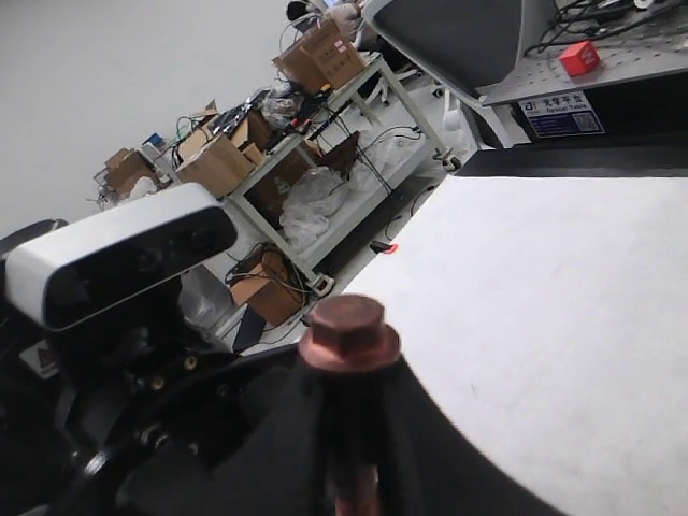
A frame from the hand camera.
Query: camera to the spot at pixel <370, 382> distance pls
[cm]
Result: 10.1
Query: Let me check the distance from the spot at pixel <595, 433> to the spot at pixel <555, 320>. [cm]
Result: 11.9
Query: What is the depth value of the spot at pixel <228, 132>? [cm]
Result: 216.2
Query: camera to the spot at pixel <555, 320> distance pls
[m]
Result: 0.475
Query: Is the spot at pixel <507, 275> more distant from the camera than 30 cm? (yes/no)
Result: Yes.
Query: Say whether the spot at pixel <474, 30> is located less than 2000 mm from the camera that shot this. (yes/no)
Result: Yes.
